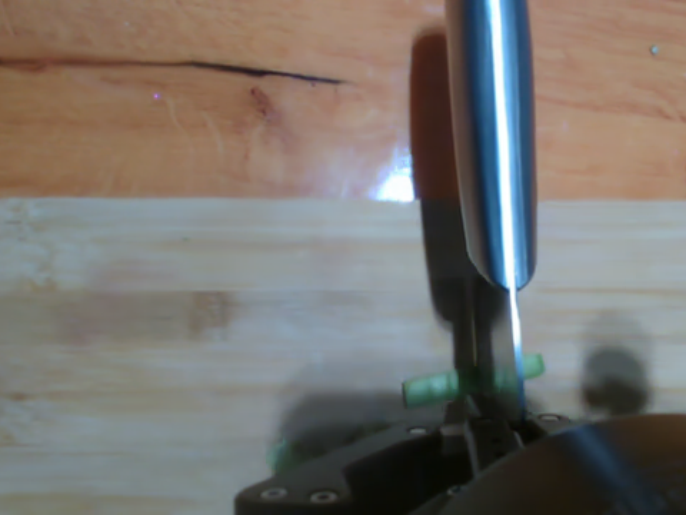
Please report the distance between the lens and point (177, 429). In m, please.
0.247 metres
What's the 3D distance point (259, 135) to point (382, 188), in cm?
5.6 centimetres
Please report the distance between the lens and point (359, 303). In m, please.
0.249 metres
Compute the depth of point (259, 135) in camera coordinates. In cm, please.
27.3 centimetres
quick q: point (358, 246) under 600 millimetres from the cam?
Yep
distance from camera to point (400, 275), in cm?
24.9 centimetres
